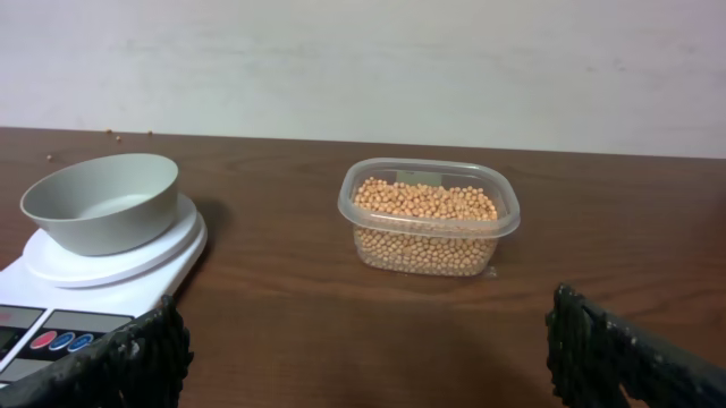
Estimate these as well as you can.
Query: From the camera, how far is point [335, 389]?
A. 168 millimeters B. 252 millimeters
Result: B
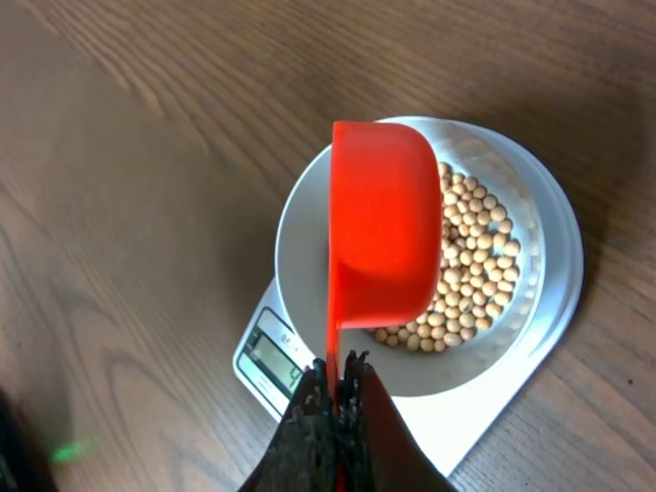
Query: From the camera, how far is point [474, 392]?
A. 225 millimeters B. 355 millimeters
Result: A
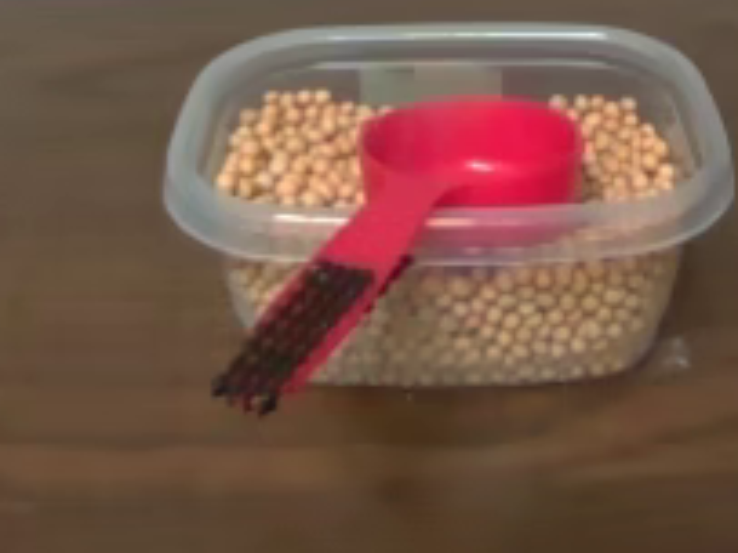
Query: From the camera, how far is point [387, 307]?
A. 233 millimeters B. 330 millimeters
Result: B
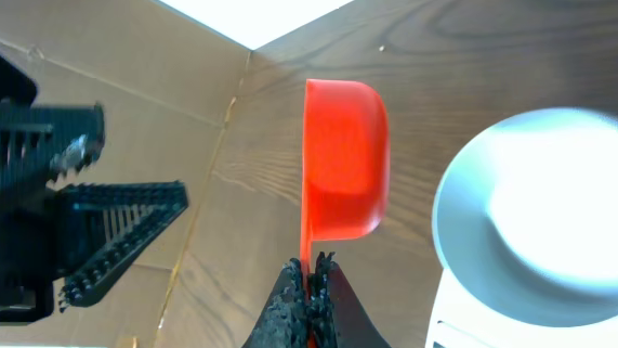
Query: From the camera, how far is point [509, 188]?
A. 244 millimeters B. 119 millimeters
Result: A
